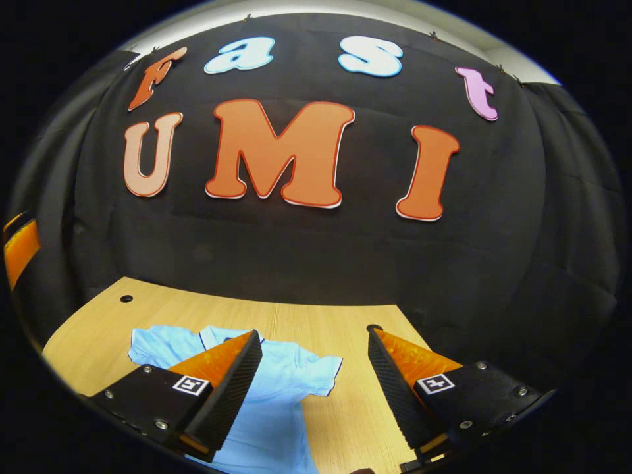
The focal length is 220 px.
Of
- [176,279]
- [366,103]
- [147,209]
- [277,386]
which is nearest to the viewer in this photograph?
[277,386]

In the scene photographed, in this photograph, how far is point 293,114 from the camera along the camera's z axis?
443 mm

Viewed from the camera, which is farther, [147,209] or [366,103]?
[147,209]

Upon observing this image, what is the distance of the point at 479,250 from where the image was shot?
0.543 meters

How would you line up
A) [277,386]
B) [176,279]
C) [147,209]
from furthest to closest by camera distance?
[176,279] > [147,209] > [277,386]

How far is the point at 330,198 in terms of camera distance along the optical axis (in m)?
0.510

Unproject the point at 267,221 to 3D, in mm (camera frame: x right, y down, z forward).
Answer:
(-123, -45, 527)

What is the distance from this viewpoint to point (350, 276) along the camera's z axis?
0.602 m

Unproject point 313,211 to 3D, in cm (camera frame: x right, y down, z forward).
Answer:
(-0.6, -7.2, 52.3)

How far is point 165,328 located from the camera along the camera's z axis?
1.239ft

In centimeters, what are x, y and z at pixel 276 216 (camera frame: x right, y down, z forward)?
(-9.8, -6.0, 52.3)

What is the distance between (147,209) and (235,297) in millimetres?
429

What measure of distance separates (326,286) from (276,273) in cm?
15.1

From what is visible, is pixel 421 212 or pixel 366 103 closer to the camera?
pixel 366 103

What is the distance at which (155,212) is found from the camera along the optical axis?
49.8cm

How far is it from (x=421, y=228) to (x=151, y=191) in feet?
2.646

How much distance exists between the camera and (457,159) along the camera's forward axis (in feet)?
1.585

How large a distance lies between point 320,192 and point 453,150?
1.409 feet

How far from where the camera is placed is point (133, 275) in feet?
1.827

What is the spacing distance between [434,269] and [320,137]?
55.5 cm

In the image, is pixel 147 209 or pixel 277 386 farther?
pixel 147 209

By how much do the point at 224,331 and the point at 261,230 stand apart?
315mm

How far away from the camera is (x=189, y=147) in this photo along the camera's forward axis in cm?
45.1
